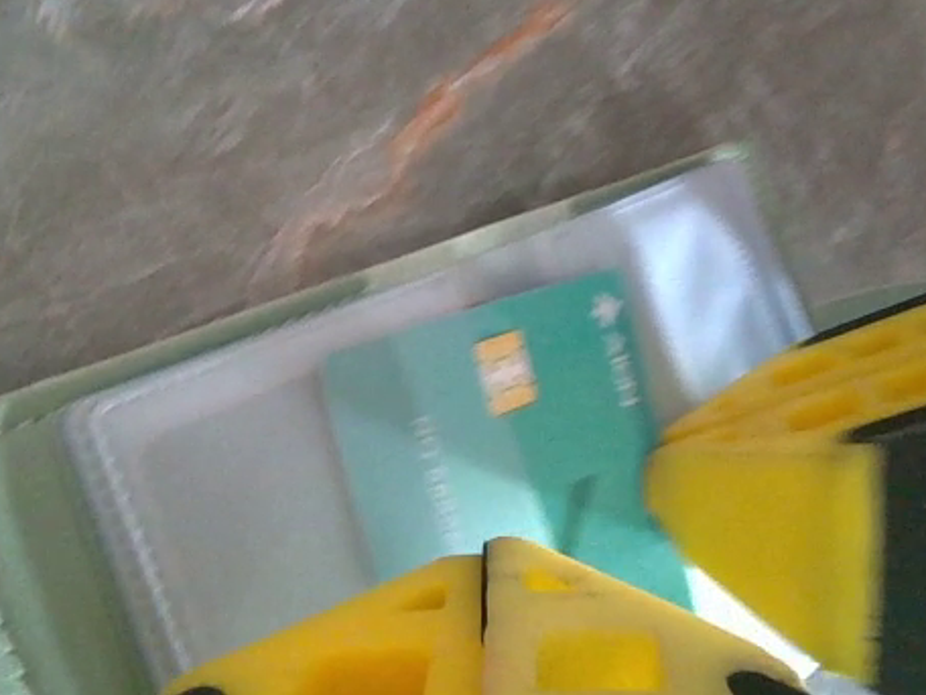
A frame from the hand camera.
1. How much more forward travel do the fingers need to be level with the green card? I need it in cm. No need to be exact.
3
